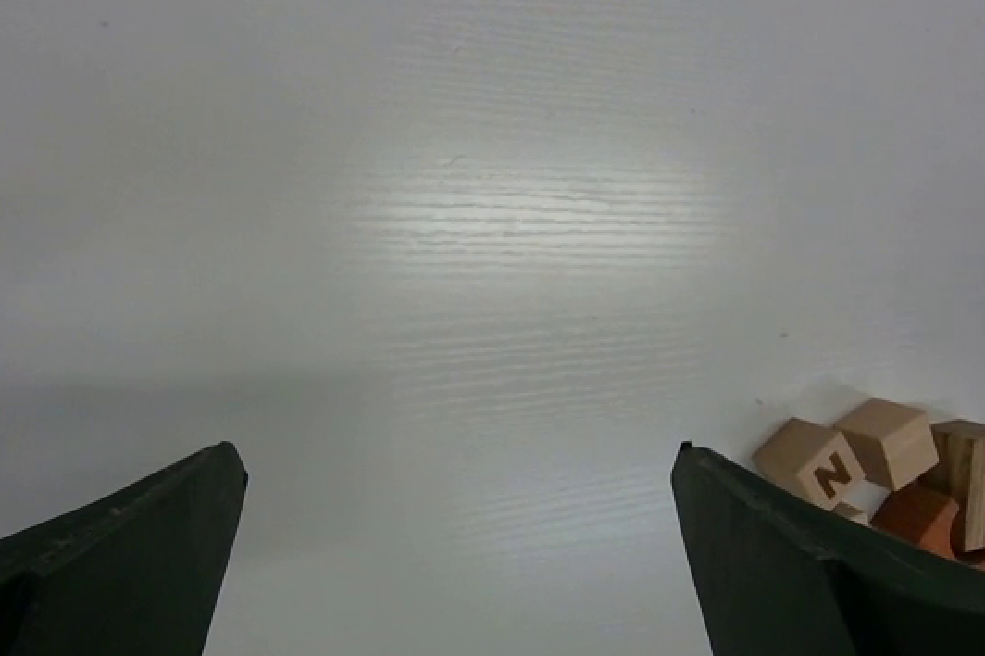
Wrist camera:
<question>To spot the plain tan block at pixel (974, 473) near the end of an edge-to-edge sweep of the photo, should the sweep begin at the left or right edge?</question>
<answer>Left.</answer>
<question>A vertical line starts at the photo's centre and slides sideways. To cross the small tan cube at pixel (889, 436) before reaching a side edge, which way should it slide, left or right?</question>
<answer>Right.</answer>
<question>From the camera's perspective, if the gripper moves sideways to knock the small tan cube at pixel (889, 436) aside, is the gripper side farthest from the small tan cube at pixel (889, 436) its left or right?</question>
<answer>Left.</answer>
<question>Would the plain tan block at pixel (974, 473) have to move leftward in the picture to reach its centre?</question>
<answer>Yes.</answer>
